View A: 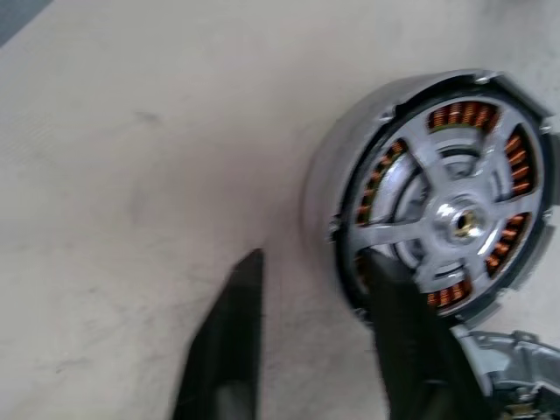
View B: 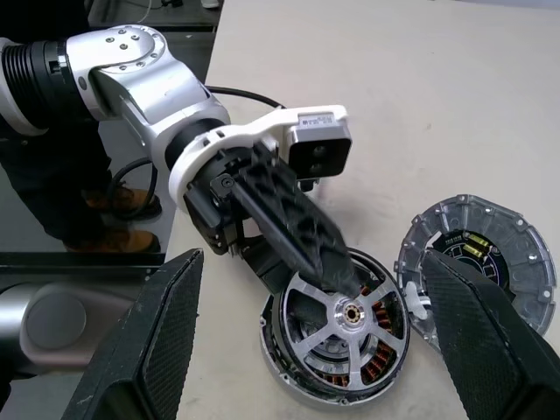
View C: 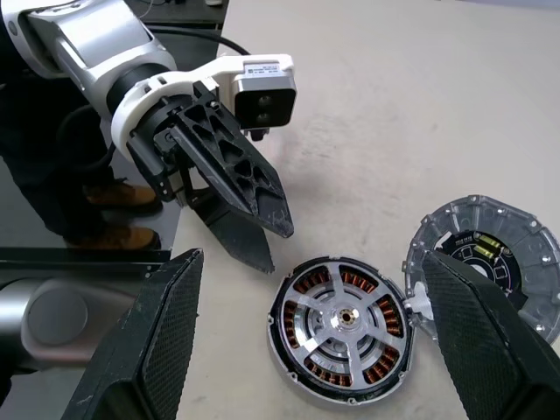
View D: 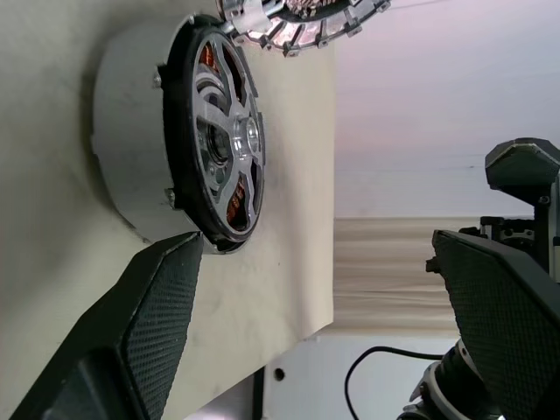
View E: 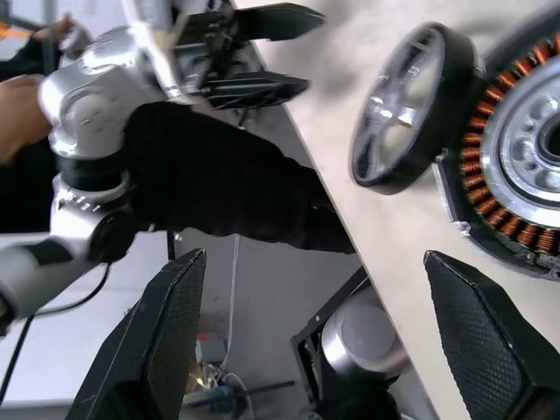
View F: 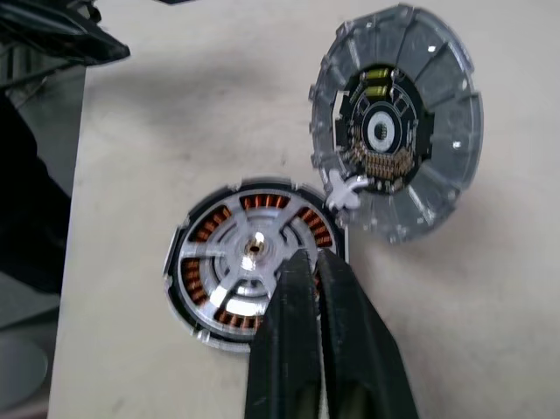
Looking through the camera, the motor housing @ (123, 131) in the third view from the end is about 9.5 centimeters away.
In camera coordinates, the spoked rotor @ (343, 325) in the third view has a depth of 20.2 centimeters.
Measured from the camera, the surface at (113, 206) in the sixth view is 22.7 centimeters away.
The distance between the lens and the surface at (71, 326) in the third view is 35.4 centimeters.
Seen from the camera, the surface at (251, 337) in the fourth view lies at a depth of 23.8 centimeters.
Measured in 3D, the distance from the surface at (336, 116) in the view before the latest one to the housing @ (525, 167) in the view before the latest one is 14.1 centimeters.
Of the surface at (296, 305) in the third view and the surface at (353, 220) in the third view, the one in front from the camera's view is the surface at (296, 305) in the third view.
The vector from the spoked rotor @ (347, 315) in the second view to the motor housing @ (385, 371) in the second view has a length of 3.7 centimeters.
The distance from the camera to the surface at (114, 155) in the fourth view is 9.7 centimeters.
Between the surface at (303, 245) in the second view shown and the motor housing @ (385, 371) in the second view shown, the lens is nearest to the surface at (303, 245) in the second view shown.
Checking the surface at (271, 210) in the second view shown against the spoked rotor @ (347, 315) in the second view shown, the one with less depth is the surface at (271, 210) in the second view shown.
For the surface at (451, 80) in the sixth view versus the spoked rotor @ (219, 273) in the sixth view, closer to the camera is the surface at (451, 80) in the sixth view.
